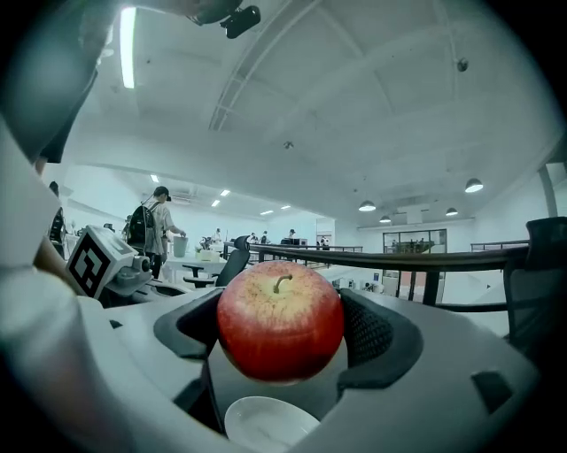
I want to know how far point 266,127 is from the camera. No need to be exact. Approx. 2.6 m.
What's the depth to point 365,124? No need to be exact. Approx. 2.2 m.
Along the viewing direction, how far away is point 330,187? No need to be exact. Approx. 4.5 m.
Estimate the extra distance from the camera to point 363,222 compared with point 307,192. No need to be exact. Approx. 2.2 m.
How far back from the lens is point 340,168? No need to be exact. Approx. 3.7 m.
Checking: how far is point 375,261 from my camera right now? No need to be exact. Approx. 0.6 m.
